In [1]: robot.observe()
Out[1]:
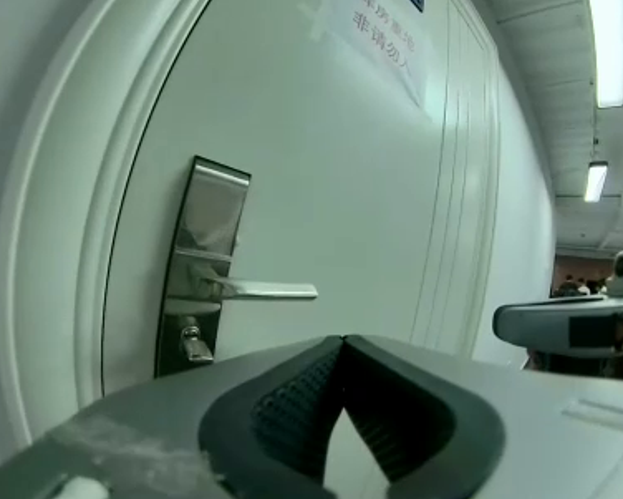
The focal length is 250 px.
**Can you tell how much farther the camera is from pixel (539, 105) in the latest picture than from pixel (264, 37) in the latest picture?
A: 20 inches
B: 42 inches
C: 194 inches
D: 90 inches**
B

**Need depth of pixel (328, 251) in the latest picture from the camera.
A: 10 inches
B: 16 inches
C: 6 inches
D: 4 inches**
B

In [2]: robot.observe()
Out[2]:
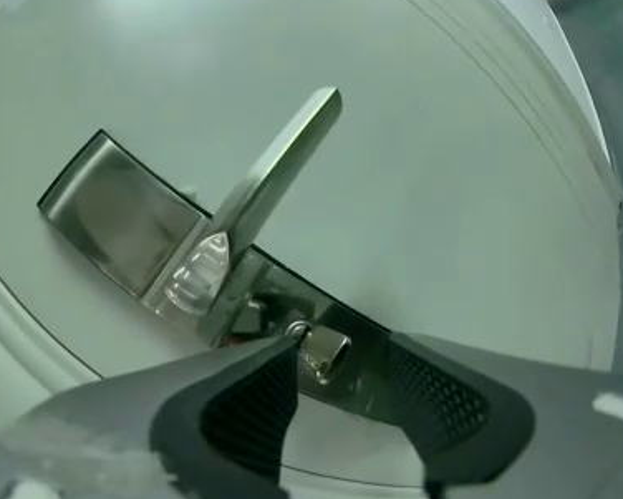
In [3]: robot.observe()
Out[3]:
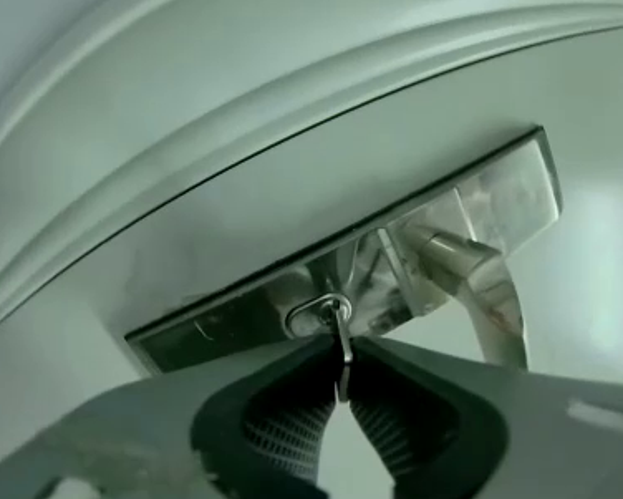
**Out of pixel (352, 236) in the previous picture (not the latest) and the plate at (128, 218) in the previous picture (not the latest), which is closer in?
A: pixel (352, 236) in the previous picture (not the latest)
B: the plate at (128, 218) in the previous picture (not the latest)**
B

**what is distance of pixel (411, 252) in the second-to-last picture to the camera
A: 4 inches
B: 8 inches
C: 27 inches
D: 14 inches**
B

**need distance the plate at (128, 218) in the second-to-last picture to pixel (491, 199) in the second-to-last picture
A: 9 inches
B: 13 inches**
B

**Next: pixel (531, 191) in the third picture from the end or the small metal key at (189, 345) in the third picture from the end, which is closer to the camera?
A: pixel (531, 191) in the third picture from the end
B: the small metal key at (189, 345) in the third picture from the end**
B

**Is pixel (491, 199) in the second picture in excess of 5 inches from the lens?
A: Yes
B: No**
A

